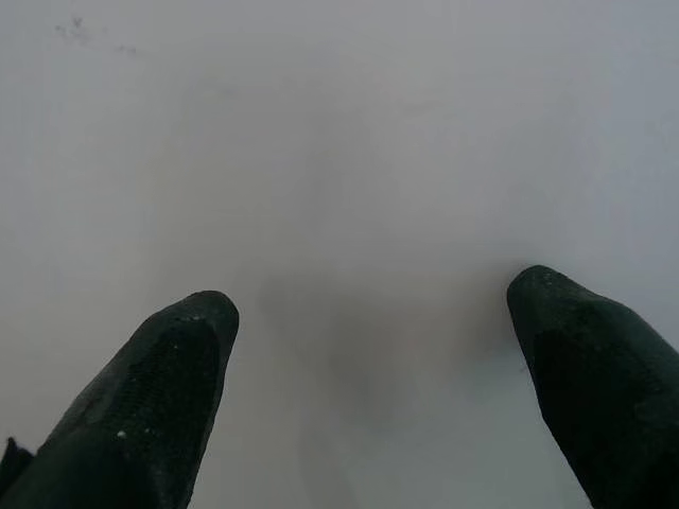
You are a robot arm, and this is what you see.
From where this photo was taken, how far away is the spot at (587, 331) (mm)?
73

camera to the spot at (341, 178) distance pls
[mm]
111

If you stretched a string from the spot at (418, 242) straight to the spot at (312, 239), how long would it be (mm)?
28

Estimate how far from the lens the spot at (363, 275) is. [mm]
117

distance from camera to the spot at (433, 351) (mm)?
118

